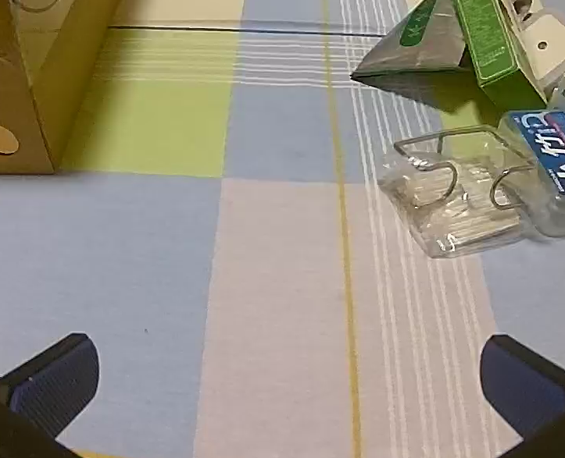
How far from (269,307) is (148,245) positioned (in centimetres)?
7.6

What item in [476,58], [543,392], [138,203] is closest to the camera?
[543,392]

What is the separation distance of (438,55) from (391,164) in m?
0.095

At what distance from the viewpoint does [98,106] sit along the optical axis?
38.7 centimetres

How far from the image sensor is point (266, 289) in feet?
0.971

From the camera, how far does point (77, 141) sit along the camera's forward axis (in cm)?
36.2

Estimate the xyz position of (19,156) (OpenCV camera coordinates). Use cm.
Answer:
(-15.9, -4.3, 32.6)

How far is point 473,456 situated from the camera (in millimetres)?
239

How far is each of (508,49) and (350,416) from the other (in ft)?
0.835

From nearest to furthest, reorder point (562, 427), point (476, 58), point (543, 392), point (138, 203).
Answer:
point (562, 427) < point (543, 392) < point (138, 203) < point (476, 58)

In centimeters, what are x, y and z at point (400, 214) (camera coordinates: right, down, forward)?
(6.8, -0.8, 33.3)

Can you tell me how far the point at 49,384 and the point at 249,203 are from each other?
0.768 ft

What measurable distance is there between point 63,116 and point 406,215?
0.729 ft

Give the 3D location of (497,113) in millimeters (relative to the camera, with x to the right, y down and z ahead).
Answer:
(157, -84, 402)

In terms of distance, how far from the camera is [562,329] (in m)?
0.283

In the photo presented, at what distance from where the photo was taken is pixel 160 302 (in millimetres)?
288

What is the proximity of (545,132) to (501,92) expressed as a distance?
4.5 cm

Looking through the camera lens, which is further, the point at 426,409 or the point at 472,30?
the point at 472,30

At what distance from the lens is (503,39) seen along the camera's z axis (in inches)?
14.04

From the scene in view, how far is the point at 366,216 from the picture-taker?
0.330 metres

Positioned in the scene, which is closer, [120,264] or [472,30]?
[120,264]

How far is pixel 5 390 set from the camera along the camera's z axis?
9.3 centimetres

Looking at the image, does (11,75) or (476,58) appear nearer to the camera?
(11,75)
